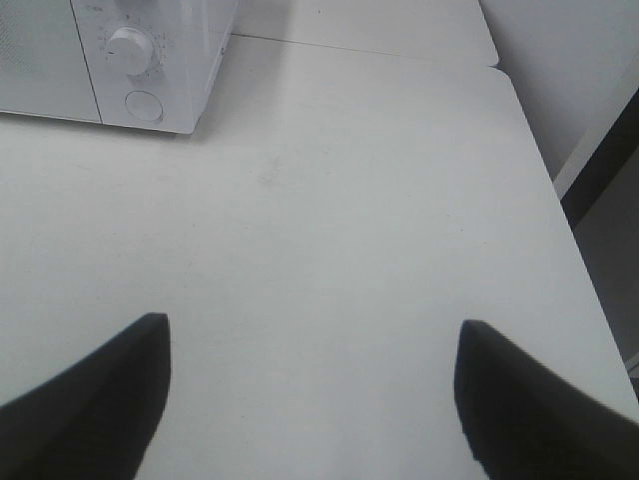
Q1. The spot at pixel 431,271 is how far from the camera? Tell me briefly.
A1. It's about 442 mm away.

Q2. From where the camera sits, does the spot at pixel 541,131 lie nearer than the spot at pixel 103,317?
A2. no

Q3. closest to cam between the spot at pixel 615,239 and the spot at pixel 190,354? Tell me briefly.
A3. The spot at pixel 190,354 is in front.

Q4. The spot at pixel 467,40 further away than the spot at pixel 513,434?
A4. yes

